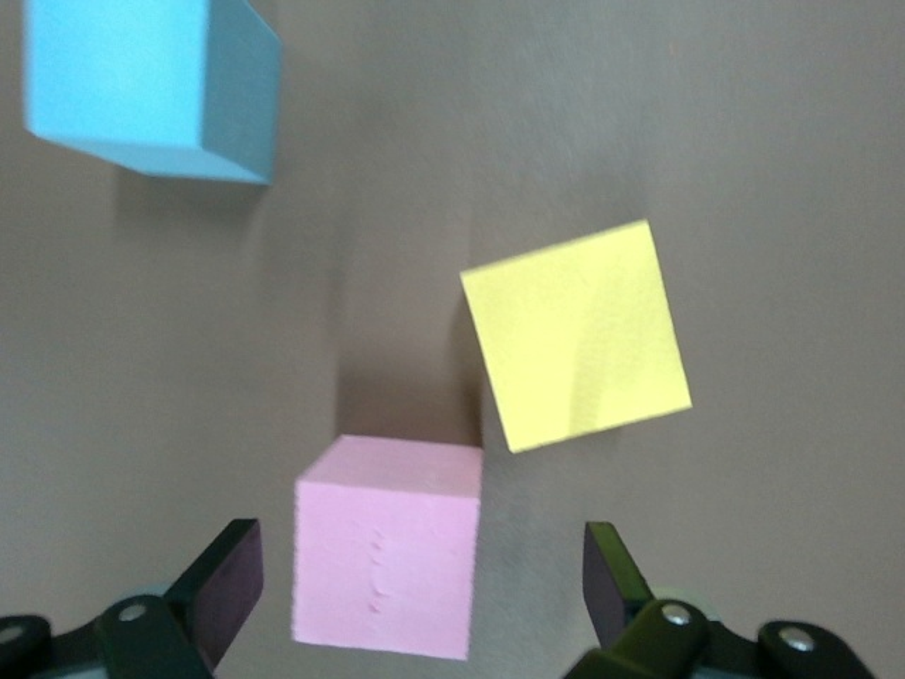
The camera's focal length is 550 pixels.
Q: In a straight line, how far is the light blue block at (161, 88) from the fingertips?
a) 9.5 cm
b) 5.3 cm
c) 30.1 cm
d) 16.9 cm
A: d)
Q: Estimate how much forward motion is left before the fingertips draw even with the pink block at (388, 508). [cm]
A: 2.4 cm
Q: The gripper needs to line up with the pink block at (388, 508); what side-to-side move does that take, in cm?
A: left: 1.3 cm
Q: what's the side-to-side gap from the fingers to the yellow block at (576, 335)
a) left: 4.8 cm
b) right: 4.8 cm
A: b)
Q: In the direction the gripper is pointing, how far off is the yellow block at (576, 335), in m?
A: 0.016 m
